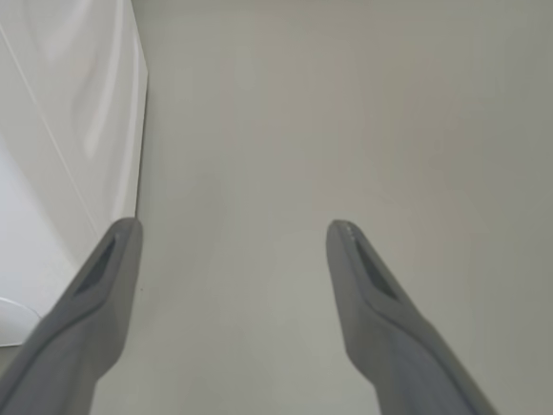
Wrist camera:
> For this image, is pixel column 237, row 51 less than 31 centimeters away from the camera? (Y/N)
N
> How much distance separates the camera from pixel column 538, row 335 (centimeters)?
approx. 42.2 centimeters
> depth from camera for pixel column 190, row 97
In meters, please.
approx. 0.604 meters
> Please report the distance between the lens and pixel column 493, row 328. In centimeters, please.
approx. 42.6 centimeters
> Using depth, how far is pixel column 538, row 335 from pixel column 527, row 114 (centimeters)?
approx. 27.3 centimeters
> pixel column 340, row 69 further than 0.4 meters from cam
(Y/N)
Y
